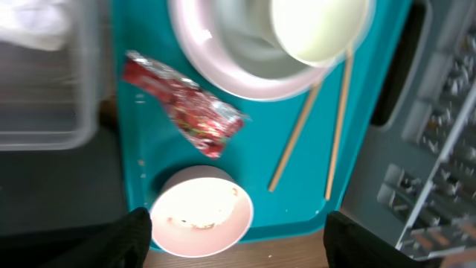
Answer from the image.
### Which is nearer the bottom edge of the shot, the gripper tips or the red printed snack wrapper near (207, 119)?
The gripper tips.

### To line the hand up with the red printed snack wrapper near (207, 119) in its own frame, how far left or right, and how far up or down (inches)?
left by 1.3, then down by 1.1

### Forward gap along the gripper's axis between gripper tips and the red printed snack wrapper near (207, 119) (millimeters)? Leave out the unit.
169

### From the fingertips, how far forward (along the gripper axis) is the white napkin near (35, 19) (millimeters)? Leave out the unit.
123

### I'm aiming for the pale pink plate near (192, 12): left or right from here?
left

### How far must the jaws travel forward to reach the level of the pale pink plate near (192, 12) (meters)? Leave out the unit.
0.174

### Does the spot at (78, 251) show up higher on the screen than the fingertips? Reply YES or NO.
NO.

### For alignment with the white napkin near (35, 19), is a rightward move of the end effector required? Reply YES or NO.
NO.

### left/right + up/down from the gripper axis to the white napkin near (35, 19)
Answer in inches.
left by 5.8, then up by 2.8

